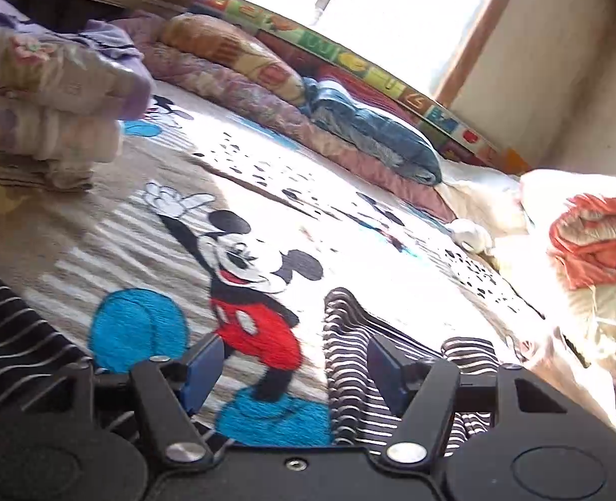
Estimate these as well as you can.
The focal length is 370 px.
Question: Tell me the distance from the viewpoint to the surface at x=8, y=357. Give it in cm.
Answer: 15.5

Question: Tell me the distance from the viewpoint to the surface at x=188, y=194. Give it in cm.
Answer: 47.9

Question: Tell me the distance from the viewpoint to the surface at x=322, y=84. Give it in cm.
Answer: 129.2

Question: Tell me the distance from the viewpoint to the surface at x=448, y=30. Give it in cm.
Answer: 155.2

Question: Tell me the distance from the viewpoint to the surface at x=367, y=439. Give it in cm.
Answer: 25.4

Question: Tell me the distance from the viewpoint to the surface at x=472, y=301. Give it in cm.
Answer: 69.7

